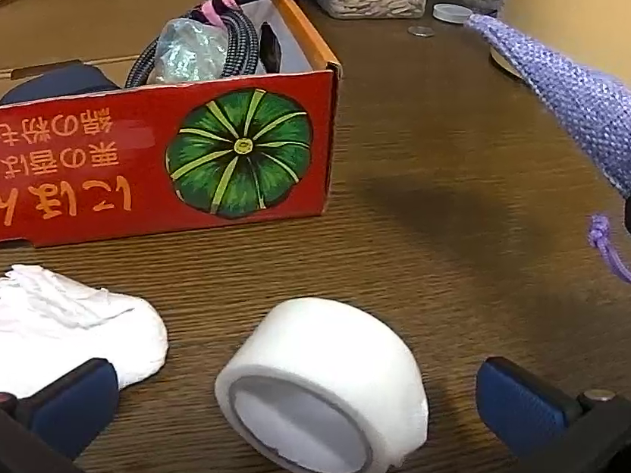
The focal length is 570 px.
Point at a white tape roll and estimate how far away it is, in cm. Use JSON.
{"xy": [324, 389], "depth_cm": 12.4}
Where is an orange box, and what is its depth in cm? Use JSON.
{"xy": [215, 153], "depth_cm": 21.8}
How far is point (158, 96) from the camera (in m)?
0.20
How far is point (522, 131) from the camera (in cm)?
32.8
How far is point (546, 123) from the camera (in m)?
0.34
